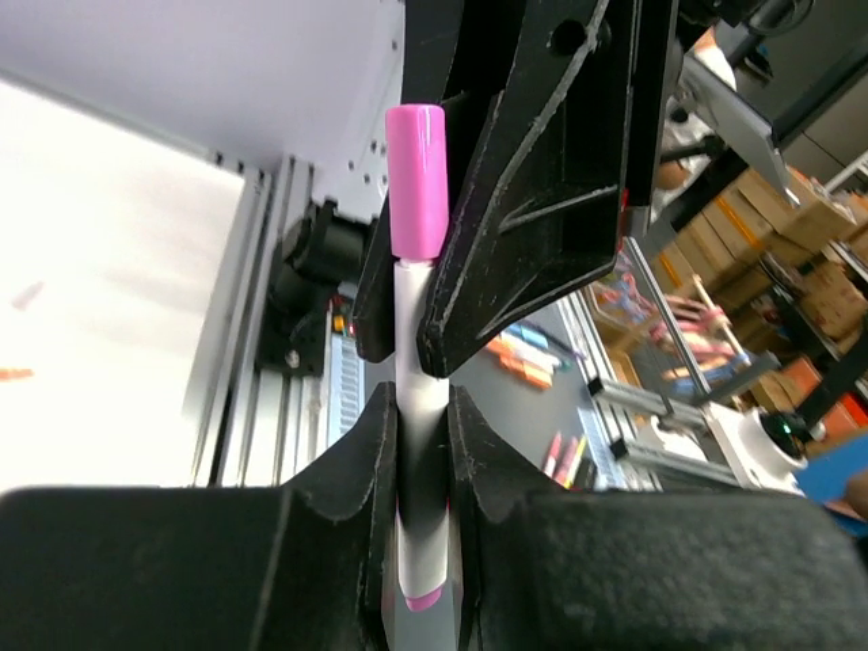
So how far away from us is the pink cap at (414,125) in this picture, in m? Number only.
0.100
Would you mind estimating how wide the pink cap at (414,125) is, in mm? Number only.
12
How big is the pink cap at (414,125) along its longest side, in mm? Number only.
30
